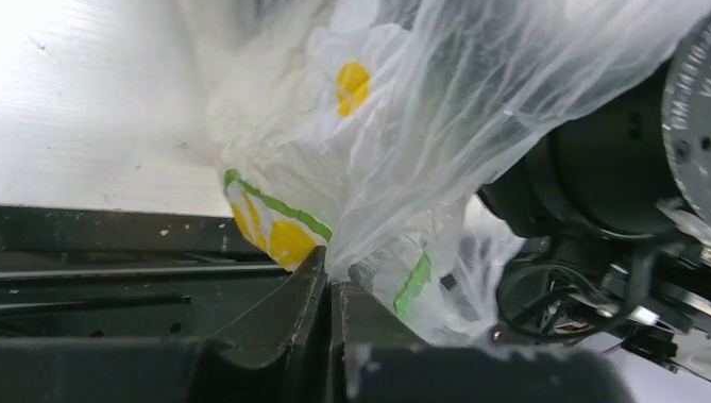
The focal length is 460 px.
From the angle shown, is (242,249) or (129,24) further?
(242,249)

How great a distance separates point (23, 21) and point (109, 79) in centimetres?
3.8

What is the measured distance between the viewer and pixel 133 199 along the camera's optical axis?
9.12 inches

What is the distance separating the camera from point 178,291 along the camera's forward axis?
0.258 m

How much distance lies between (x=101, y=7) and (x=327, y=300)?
182mm

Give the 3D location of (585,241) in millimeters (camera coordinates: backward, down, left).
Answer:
(-182, 16, -91)

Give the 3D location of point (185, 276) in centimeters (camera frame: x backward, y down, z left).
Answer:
(-26.1, 4.3, 9.7)

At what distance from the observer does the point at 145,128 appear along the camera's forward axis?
22.6 centimetres

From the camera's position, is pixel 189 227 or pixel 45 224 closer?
pixel 45 224

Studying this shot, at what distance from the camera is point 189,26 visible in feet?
0.739

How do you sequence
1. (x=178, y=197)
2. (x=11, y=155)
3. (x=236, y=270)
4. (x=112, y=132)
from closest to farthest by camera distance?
(x=11, y=155), (x=112, y=132), (x=178, y=197), (x=236, y=270)

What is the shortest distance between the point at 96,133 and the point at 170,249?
0.244 feet

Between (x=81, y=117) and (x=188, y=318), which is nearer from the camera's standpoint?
(x=81, y=117)

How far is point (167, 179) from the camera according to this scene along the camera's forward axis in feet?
0.785

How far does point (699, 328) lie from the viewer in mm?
186

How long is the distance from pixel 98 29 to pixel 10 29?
33 millimetres

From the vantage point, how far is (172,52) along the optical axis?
0.736 feet

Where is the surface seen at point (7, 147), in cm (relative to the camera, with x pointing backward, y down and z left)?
(-19.4, -2.3, 15.0)

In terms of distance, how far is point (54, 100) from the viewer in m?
0.200

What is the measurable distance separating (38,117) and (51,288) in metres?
0.084

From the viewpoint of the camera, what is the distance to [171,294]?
0.836ft

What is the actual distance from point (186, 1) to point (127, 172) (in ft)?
0.290

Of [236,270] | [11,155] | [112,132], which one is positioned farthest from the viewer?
[236,270]
